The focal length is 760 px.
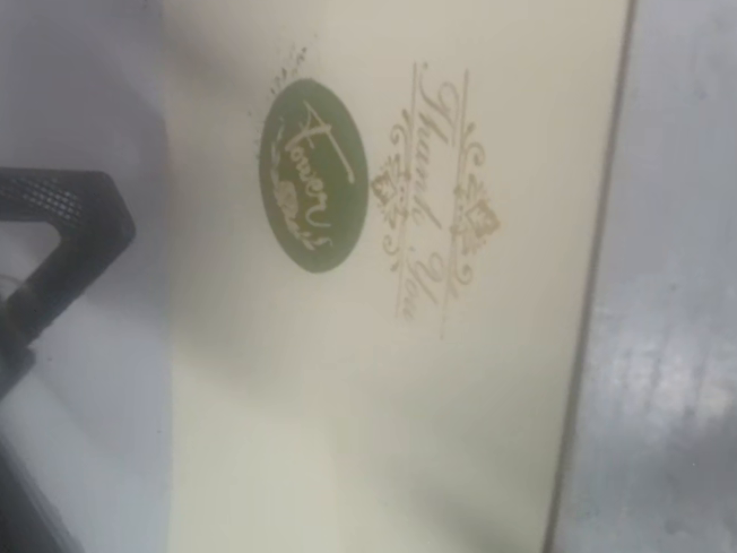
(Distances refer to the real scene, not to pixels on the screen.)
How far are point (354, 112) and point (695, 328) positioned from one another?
0.191 feet

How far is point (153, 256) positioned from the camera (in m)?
0.177

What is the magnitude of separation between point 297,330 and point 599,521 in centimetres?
6.2

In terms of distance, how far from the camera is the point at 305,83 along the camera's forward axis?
4.91 inches

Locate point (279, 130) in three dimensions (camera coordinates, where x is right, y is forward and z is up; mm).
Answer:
(-15, 133, 24)

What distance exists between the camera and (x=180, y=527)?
0.620ft

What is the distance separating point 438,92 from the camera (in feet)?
0.340

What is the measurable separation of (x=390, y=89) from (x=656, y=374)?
0.052 metres

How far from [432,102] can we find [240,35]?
1.93 inches

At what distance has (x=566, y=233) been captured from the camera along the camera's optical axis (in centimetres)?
9.2

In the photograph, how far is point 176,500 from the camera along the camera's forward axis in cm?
18.8

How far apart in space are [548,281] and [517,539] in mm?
35

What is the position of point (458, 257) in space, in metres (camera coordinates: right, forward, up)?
(0.013, 0.106, 0.003)

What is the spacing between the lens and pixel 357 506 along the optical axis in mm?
133

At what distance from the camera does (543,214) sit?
0.094 metres

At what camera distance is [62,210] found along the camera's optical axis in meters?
0.158

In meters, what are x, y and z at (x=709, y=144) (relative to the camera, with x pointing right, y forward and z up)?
(0.035, 0.078, 0.013)
